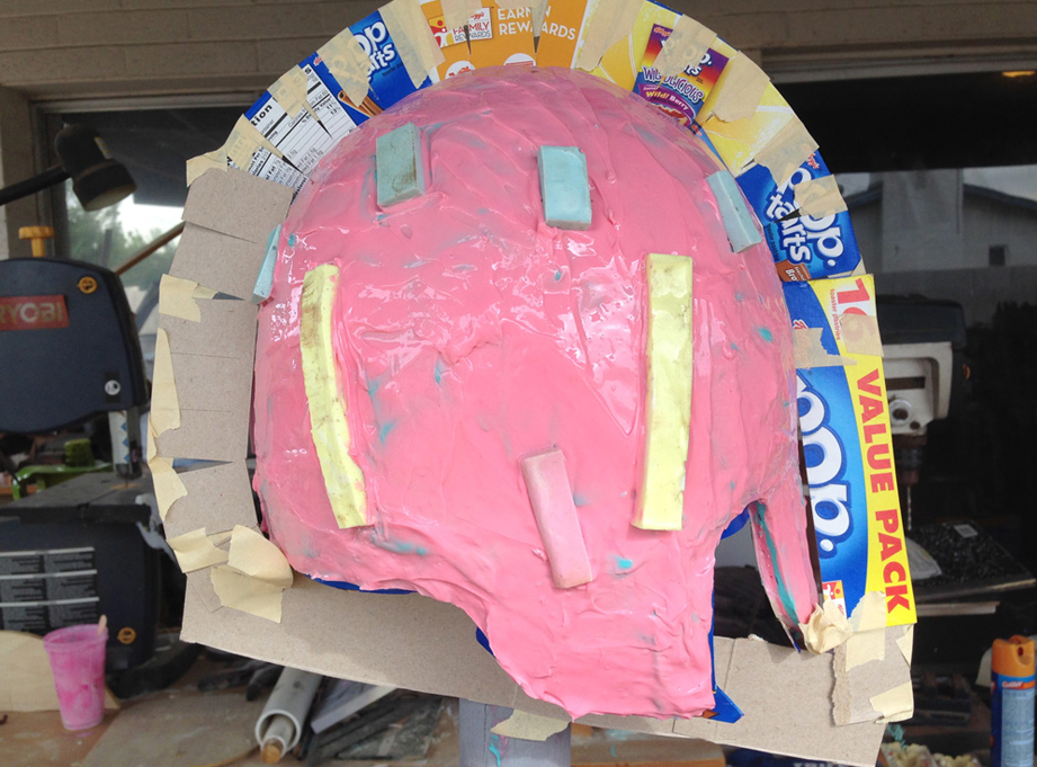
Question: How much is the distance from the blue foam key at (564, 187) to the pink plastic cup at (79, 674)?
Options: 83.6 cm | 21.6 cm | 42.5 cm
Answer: 83.6 cm

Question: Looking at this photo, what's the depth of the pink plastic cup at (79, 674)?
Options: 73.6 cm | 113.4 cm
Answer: 113.4 cm

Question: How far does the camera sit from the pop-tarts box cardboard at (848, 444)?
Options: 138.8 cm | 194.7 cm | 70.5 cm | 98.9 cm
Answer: 70.5 cm

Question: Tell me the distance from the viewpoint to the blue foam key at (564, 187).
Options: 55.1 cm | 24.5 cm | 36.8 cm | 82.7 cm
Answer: 55.1 cm

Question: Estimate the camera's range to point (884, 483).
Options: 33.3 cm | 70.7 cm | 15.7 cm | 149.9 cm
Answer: 70.7 cm

